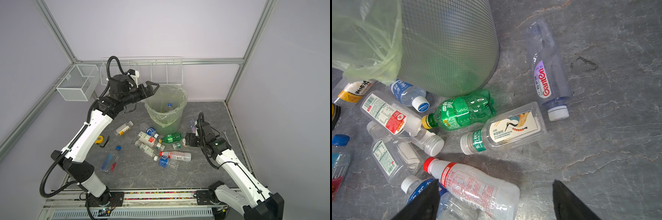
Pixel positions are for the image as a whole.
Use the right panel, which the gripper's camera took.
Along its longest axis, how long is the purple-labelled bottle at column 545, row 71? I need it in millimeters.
185
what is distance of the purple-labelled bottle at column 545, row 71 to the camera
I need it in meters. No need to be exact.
0.23
